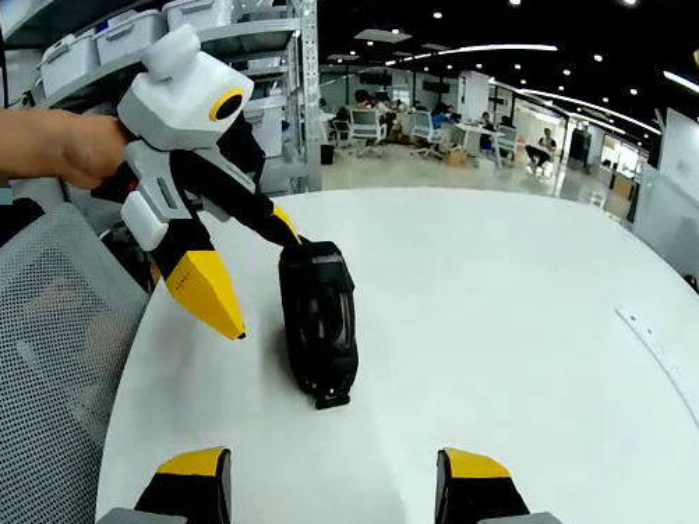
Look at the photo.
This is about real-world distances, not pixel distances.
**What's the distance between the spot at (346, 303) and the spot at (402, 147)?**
525.4 centimetres

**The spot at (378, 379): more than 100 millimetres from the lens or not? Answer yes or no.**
yes

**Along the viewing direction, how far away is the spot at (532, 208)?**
57.2 centimetres

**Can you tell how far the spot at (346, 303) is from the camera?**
18.1 centimetres

